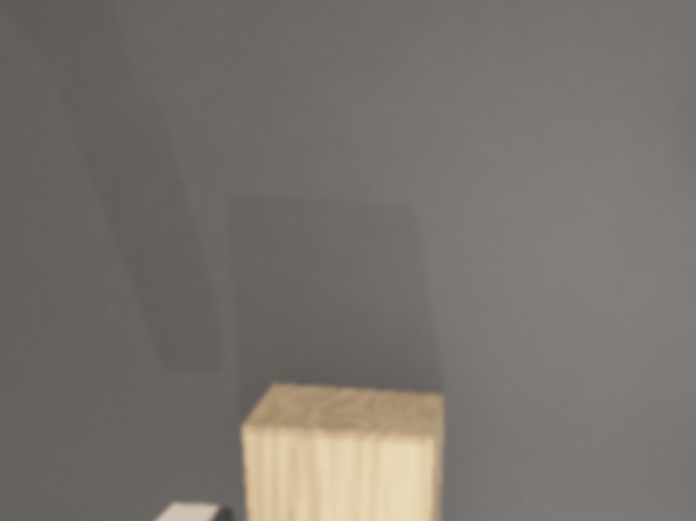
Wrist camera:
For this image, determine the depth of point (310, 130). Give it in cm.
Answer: Point (310, 130) sits about 13.8 centimeters away.
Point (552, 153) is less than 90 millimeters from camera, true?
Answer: nope
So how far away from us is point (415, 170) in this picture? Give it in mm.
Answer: It's roughly 136 millimeters from the lens.
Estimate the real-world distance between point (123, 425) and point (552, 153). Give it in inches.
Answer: roughly 3.5 inches
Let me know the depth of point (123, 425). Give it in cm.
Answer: Roughly 15.8 centimeters.
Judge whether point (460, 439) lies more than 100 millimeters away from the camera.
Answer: yep
